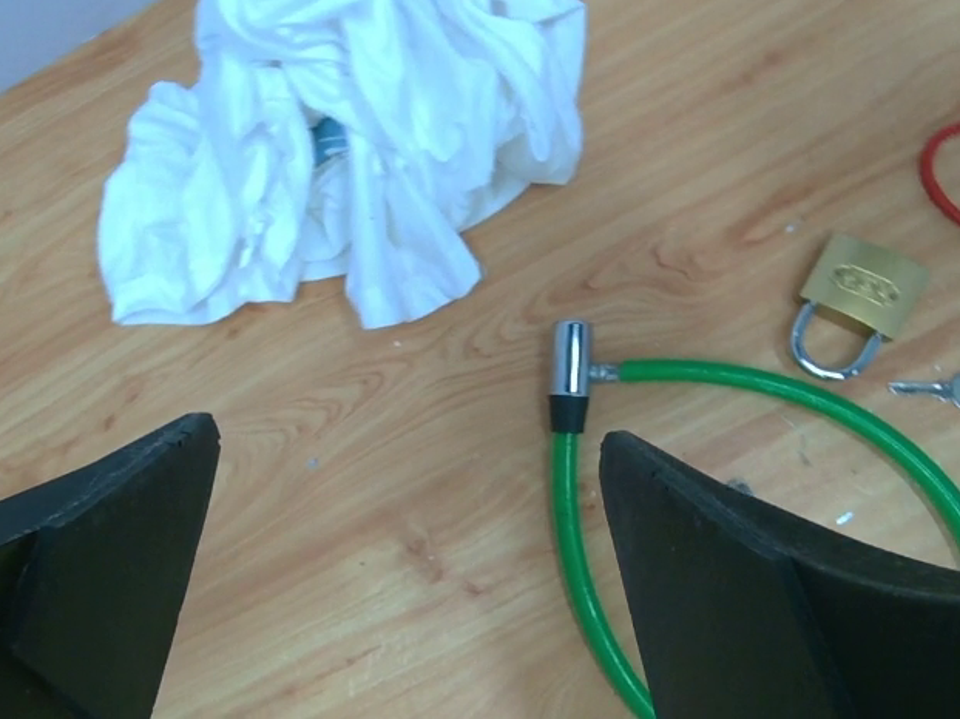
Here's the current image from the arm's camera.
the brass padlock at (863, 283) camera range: 0.325 m
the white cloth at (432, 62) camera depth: 0.322 m
